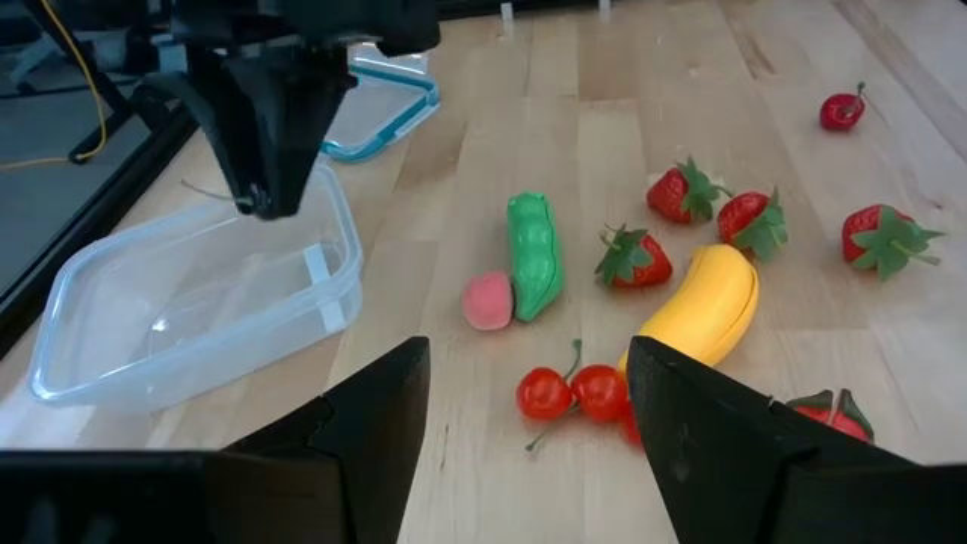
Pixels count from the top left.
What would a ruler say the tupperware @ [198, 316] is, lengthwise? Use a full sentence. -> In real life, the tupperware @ [198, 316] is about 17.5 cm long.
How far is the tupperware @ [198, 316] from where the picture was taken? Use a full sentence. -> The tupperware @ [198, 316] has a depth from the camera of 31.9 cm.
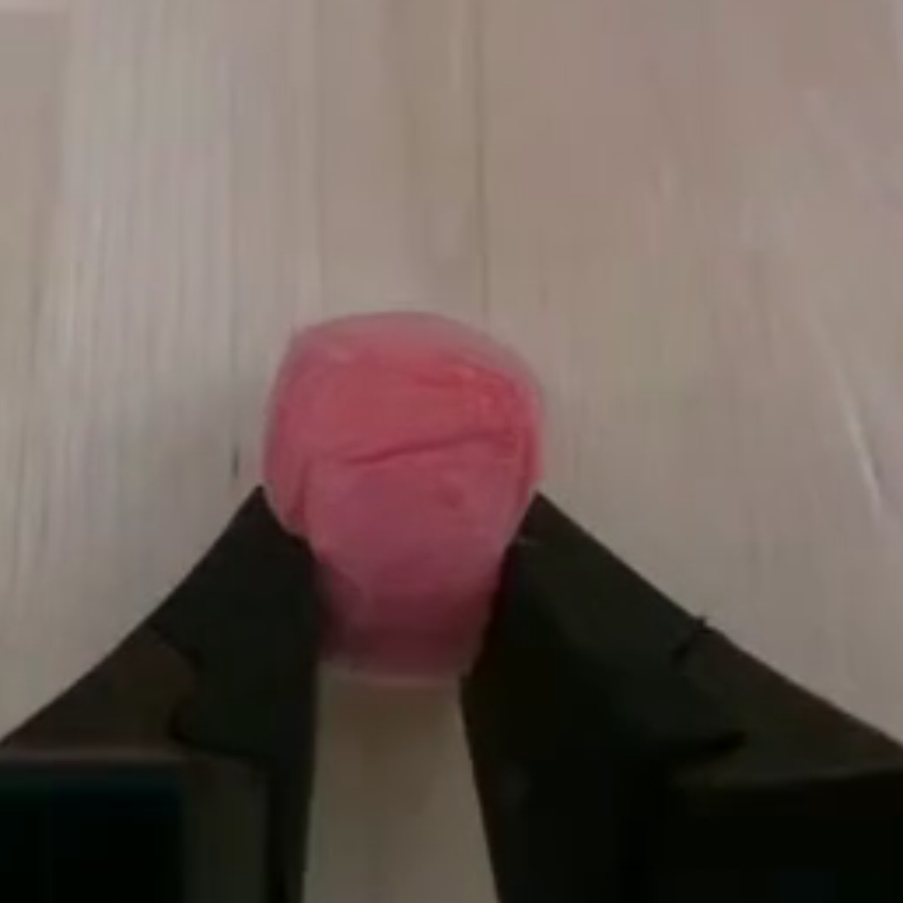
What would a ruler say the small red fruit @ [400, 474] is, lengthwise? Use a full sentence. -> In real life, the small red fruit @ [400, 474] is about 2.9 cm long.
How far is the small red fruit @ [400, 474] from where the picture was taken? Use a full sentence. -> The small red fruit @ [400, 474] has a depth from the camera of 8.8 cm.
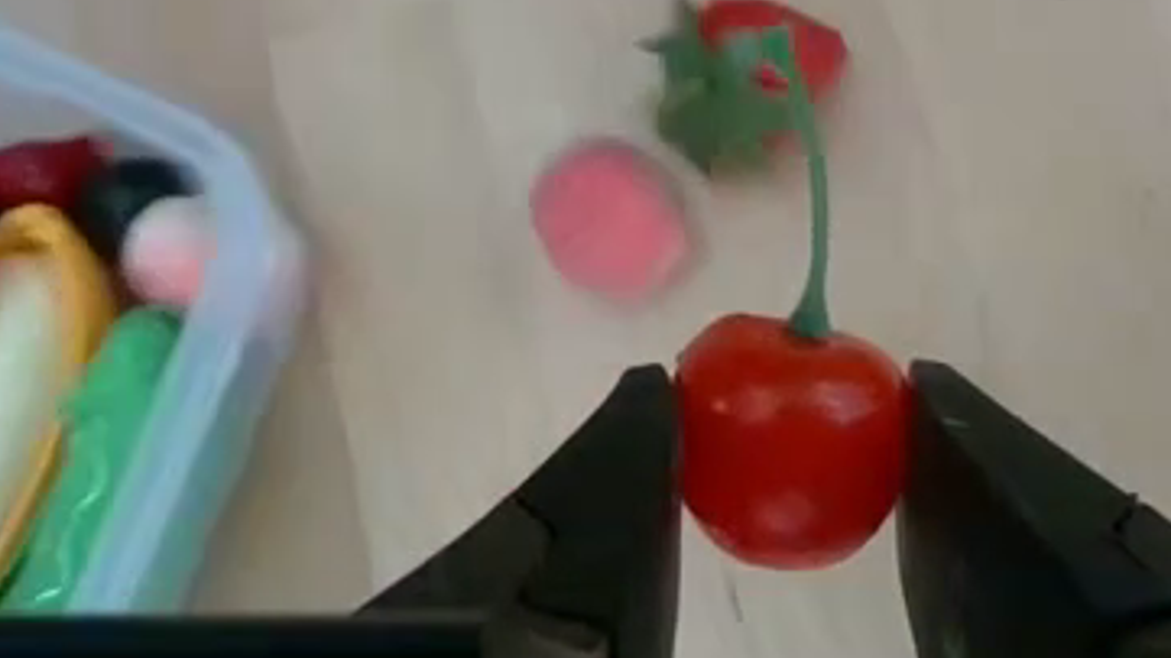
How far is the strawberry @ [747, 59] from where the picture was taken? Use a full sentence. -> The strawberry @ [747, 59] has a depth from the camera of 19.9 cm.
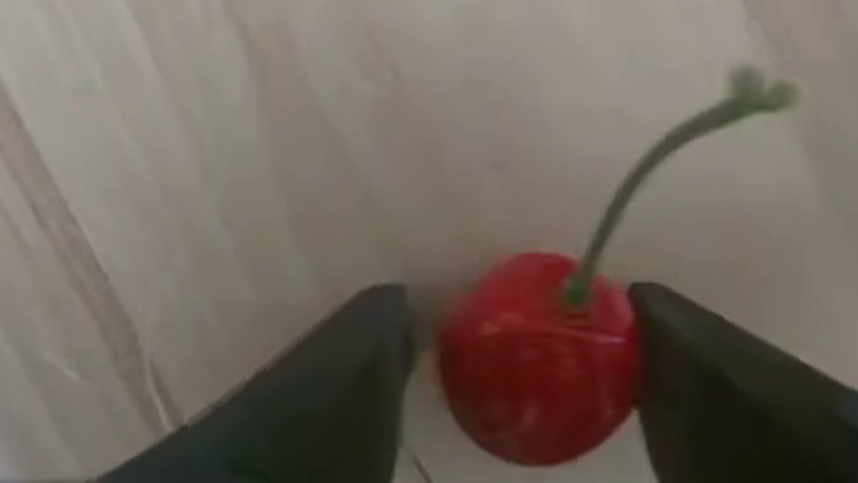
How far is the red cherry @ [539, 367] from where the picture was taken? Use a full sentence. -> The red cherry @ [539, 367] has a depth from the camera of 9.0 cm.
